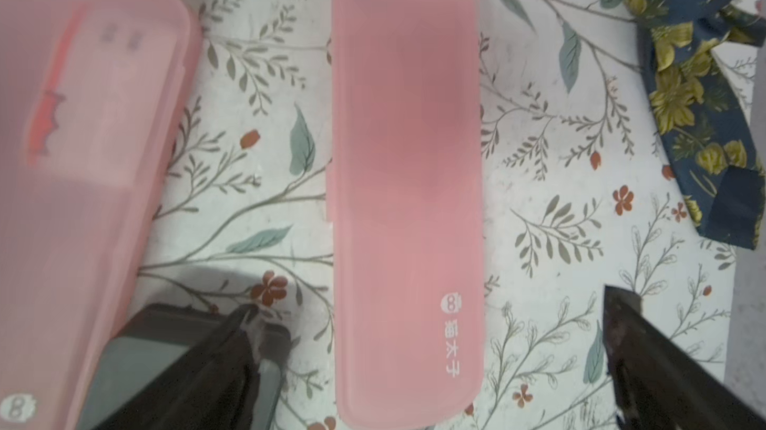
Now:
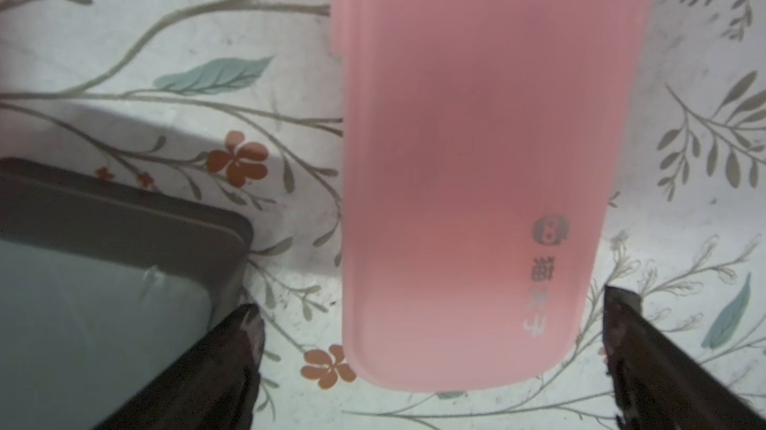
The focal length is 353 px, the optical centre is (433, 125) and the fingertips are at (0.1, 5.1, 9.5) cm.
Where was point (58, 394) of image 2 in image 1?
out of view
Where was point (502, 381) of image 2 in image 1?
[441, 416]
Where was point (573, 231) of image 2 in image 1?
[465, 301]
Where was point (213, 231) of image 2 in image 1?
[257, 334]
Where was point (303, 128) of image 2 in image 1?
[308, 263]
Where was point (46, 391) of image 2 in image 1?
out of view
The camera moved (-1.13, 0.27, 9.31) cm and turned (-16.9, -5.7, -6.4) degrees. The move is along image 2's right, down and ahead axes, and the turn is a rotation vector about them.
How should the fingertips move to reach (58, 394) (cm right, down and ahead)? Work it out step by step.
Match in image 1: out of view, so can't triangulate
Depth by eye ≈ 8.6 cm
Right of the camera ≈ -9.2 cm
Down from the camera ≈ 6.1 cm
From the fingertips = (right, down, depth) - fingertips = (-9.2, 6.1, 8.6) - (0.1, 5.1, 9.5) = (-9.3, 1.0, -0.9) cm
Between the fingers? no
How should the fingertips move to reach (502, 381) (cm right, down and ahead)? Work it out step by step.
Match in image 1: (441, 416)
Lens distortion: small
Corrected for the turn = (441, 416) rotated by (16.9, 5.7, 6.4) degrees = (450, 274)
Parallax in y = 274 - 381 = -107 px
Pixels from centre = 274 - 125 = 149 px
Depth = (focal length * move down - pixels from centre * move ahead) / parallax = (353 * 0.27 - 149 * 9.31) / (-107) = (95.31 - 1387.19) / (-107) = -1291.88 / (-107) = 12.1 cm
Right of the camera ≈ 2.4 cm
Down from the camera ≈ 8.2 cm
From the fingertips = (right, down, depth) - fingertips = (2.4, 8.2, 12.1) - (0.1, 5.1, 9.5) = (2.3, 3.1, 2.6) cm
Between the fingers? no
